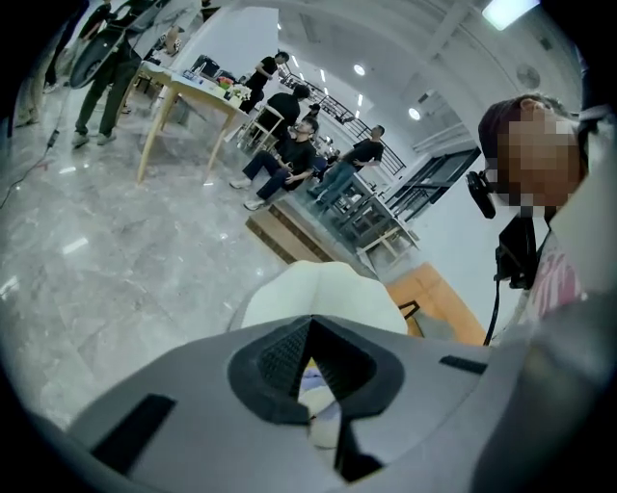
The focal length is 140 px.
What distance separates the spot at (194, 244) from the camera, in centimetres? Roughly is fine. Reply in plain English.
From the viewpoint of this photo, the spot at (194, 244) is 63 cm away.

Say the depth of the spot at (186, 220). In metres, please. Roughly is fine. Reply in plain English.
In camera coordinates, the spot at (186, 220) has a depth of 0.67 m.

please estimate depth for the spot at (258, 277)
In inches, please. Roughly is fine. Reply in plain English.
In camera coordinates, the spot at (258, 277) has a depth of 32 in.

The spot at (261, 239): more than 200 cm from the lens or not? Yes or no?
No

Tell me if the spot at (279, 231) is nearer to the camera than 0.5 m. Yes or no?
No

